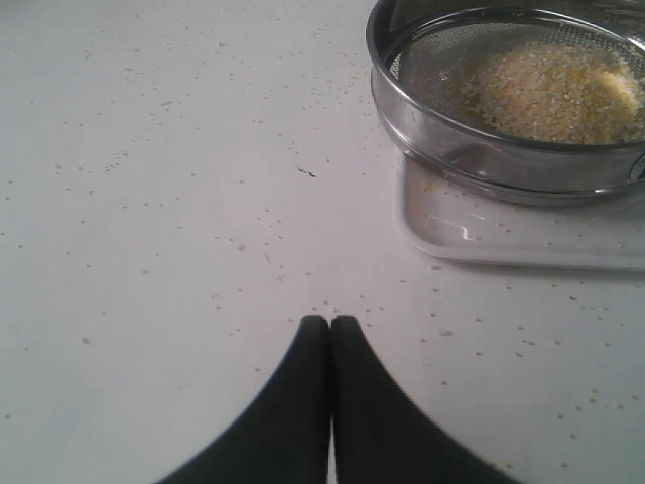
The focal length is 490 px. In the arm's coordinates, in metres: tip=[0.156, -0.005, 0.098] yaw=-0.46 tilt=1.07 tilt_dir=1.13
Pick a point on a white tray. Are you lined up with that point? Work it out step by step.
White tray: at (454, 224)
Where the gripper would land if lowered straight down: (337, 476)
Gap right in the image ≈ 0.069 m
Gap up in the image ≈ 0.128 m
Image right, in the arm's axes = (cos(yaw), sin(yaw)) = (cos(-0.46), sin(-0.46)) = (0.896, -0.444)
Image up, in the arm's axes = (-sin(yaw), cos(yaw)) = (0.444, 0.896)
Move = gap right · image right + gap up · image up = 0.069 · (0.896, -0.444) + 0.128 · (0.444, 0.896) = (0.119, 0.084) m
Goal = tip + move = (0.156, -0.005) + (0.119, 0.084) = (0.275, 0.079) m
Length of the move = √(0.119² + 0.084²) = 0.146 m
Lined up (within 0.02 m)? 0.146 ≥ 0.02, so no
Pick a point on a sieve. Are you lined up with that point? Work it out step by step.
Sieve: at (426, 44)
Where the gripper would land if lowered straight down: (337, 476)
Gap right in the image ≈ 0.074 m
Gap up in the image ≈ 0.287 m
Image right, in the arm's axes = (cos(yaw), sin(yaw)) = (cos(-0.46), sin(-0.46)) = (0.896, -0.444)
Image up, in the arm's axes = (-sin(yaw), cos(yaw)) = (0.444, 0.896)
Move = gap right · image right + gap up · image up = 0.074 · (0.896, -0.444) + 0.287 · (0.444, 0.896) = (0.194, 0.224) m
Goal = tip + move = (0.156, -0.005) + (0.194, 0.224) = (0.350, 0.219) m
Length of the move = √(0.194² + 0.224²) = 0.296 m
Lined up (within 0.02 m)? 0.296 ≥ 0.02, so no
